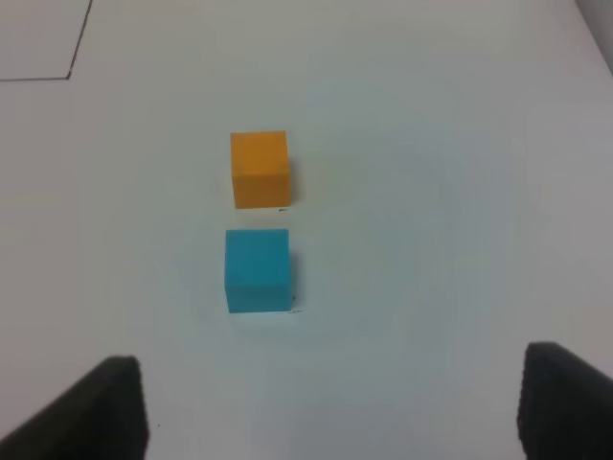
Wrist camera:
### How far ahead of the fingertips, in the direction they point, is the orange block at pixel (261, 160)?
The orange block at pixel (261, 160): 302 millimeters.

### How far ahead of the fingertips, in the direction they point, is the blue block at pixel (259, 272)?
The blue block at pixel (259, 272): 223 millimeters.

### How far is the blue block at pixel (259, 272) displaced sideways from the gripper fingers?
Looks like 32 millimeters left.

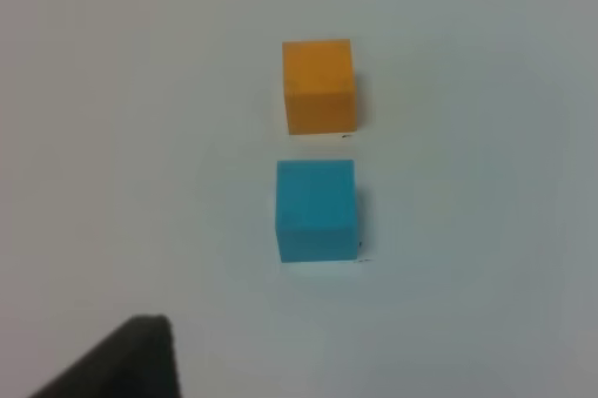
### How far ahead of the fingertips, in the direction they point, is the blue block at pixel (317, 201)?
The blue block at pixel (317, 201): 228 millimeters.

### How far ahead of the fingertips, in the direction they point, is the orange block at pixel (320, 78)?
The orange block at pixel (320, 78): 300 millimeters.

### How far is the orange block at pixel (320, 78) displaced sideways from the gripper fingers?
Looks like 35 millimeters left.

